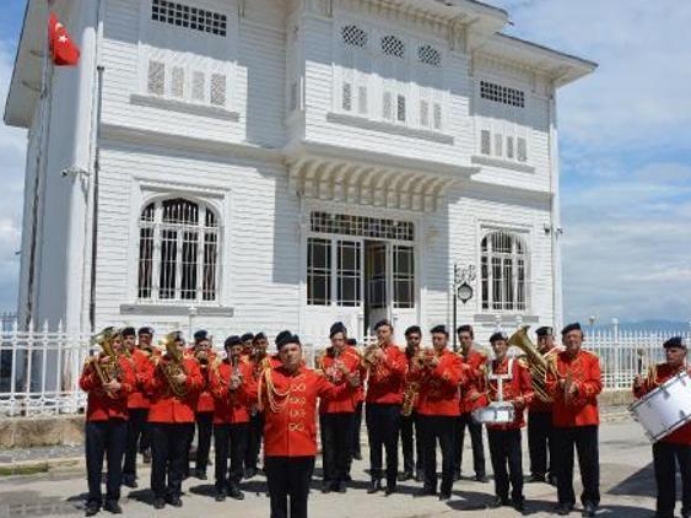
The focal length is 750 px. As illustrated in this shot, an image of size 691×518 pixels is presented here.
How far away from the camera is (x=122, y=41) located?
52.5ft

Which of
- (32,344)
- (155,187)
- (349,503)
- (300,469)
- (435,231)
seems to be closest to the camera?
(300,469)

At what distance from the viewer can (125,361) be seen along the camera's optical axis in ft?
28.1

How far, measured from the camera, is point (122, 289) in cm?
1550

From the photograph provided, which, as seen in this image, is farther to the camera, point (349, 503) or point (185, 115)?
point (185, 115)

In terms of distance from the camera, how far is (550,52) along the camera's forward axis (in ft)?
70.5

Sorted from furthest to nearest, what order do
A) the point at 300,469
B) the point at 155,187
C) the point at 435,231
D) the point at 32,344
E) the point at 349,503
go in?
1. the point at 435,231
2. the point at 155,187
3. the point at 32,344
4. the point at 349,503
5. the point at 300,469

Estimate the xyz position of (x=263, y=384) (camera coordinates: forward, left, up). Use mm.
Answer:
(6201, 679, -1041)

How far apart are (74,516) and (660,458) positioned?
6216 mm

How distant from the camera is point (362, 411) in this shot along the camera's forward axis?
13.3 metres

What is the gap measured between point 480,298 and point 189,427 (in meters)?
12.6

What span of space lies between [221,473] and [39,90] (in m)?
18.0

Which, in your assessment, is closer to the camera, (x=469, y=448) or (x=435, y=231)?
(x=469, y=448)

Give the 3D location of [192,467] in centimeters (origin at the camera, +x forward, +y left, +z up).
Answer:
(1147, 234, -317)

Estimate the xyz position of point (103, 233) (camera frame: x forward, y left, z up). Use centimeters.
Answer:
(1545, 494, 51)

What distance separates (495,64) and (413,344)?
1440 cm

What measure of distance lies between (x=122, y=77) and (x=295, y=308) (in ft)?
20.7

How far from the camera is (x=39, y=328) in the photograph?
18508 millimetres

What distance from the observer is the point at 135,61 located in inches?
634

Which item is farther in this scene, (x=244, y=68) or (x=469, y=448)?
(x=244, y=68)

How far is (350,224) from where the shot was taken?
1871cm

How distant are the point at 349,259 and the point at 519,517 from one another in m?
11.4

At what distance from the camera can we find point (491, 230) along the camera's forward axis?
2080 cm
